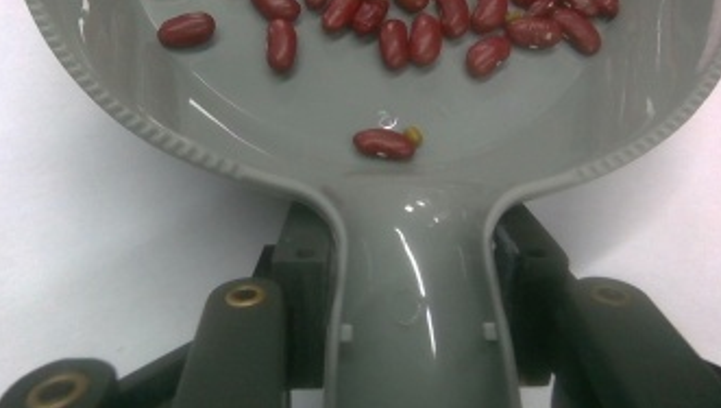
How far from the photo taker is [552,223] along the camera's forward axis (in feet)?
0.471

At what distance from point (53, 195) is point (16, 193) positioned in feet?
0.034

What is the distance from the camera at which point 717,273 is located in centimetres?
14.2

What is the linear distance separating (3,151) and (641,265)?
191mm

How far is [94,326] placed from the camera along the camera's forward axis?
12.1 centimetres

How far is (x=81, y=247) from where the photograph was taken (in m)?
0.128

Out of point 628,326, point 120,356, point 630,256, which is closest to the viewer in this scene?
point 628,326

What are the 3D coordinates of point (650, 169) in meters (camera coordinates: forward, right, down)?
(0.156, 0.096, -0.012)

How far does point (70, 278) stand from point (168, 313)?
2.9cm

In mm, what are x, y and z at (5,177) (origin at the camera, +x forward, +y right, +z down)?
(133, -102, -7)

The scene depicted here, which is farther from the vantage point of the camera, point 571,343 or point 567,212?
point 567,212

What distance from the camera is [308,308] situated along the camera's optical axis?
0.240ft

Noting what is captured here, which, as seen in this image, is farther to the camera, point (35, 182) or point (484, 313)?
point (35, 182)

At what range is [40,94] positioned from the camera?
0.145 meters

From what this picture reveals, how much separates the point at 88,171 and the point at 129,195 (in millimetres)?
15

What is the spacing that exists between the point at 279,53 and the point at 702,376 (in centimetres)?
10.7

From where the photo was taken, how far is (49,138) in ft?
0.456

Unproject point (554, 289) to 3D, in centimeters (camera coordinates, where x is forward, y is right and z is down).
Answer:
(7.4, 3.0, 1.3)

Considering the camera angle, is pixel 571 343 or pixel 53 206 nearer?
pixel 571 343

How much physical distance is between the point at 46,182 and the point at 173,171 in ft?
0.114

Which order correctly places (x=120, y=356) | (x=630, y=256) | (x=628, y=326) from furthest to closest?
(x=630, y=256) → (x=120, y=356) → (x=628, y=326)

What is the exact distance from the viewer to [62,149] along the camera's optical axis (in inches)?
5.44

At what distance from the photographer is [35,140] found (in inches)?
5.45
